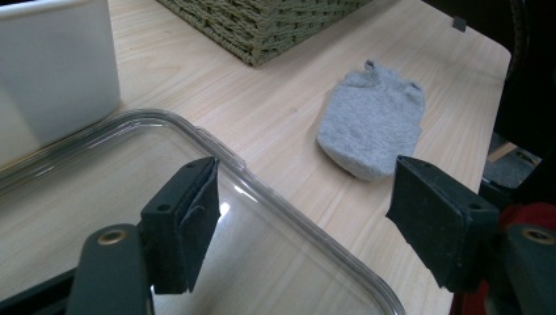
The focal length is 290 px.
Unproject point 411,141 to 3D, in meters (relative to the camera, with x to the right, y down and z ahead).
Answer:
(0.102, -0.013, 0.218)

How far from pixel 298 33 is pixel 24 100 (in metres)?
0.211

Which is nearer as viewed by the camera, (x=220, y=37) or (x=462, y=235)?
(x=462, y=235)

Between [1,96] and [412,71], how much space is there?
0.328m

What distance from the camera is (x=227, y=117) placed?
0.200 meters

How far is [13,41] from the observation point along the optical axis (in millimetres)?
105

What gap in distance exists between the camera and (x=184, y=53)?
0.750 feet

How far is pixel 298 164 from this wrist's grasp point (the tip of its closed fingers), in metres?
0.077

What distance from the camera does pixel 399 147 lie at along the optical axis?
216 millimetres

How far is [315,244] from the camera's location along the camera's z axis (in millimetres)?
157

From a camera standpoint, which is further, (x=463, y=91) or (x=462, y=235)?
(x=463, y=91)

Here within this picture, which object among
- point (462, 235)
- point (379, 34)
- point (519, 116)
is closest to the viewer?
point (462, 235)

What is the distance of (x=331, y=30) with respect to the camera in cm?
31.2

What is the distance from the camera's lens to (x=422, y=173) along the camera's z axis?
8.6cm

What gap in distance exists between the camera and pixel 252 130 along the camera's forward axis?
198 mm

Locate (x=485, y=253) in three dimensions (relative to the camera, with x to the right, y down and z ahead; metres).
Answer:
(0.049, 0.023, 0.067)

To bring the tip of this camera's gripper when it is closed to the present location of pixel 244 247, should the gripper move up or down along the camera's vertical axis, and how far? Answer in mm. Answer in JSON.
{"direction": "down", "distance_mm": 39}

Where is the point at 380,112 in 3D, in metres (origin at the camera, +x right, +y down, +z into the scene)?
(0.086, -0.038, 0.238)

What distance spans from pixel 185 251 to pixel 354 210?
13.1 centimetres

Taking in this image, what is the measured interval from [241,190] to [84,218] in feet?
0.257

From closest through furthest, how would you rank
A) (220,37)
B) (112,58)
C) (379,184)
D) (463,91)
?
(112,58) → (379,184) → (220,37) → (463,91)

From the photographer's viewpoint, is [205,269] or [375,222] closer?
[205,269]

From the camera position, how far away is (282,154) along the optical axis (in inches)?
7.59

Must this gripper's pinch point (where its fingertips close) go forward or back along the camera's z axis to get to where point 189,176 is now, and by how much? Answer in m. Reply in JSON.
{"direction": "back", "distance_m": 0.028}

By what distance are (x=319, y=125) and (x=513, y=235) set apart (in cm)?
16.2

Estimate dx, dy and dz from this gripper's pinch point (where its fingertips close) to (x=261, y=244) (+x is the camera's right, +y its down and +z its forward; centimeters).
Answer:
(-1.8, 3.8, 3.7)
